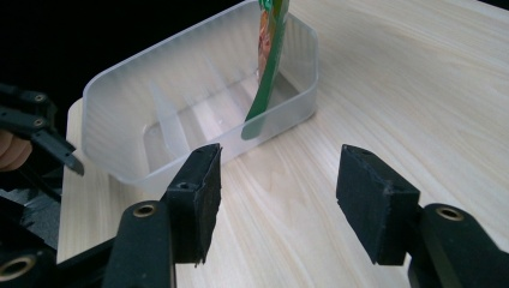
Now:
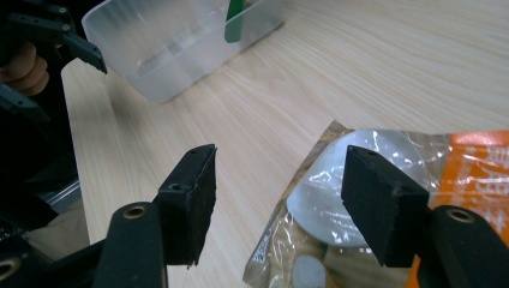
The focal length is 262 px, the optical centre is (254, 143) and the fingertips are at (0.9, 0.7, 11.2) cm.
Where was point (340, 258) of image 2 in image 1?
out of view
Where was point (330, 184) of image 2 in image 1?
out of view
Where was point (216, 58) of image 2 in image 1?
[231, 151]
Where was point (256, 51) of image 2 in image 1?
[277, 147]
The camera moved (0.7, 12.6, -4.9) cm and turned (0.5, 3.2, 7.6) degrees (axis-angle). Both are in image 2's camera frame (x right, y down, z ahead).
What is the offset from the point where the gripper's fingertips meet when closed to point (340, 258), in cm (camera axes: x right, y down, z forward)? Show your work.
Match in image 1: out of view, so can't triangulate
Depth by eye ~ 14.5 cm
Right of the camera = (x - centre x) * depth / focal length = (340 - 254) * 14.5 / 262 = 4.8 cm
Down from the camera = (y - centre y) * depth / focal length = (258 - 143) * 14.5 / 262 = 6.4 cm
From the fingertips = (right, down, depth) - fingertips = (4.8, 6.4, 14.5) - (0.9, 0.7, 11.2) = (3.9, 5.7, 3.3) cm
If I closed now, would that point be between the fingertips? no
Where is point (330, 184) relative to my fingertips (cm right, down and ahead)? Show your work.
Match in image 1: out of view, so can't triangulate
Depth by eye ~ 16.6 cm
Right of the camera = (x - centre x) * depth / focal length = (330 - 254) * 16.6 / 262 = 4.8 cm
Down from the camera = (y - centre y) * depth / focal length = (184 - 143) * 16.6 / 262 = 2.6 cm
From the fingertips = (right, down, depth) - fingertips = (4.8, 2.6, 16.6) - (0.9, 0.7, 11.2) = (3.9, 1.9, 5.4) cm
If I closed now, would that point be between the fingertips? no
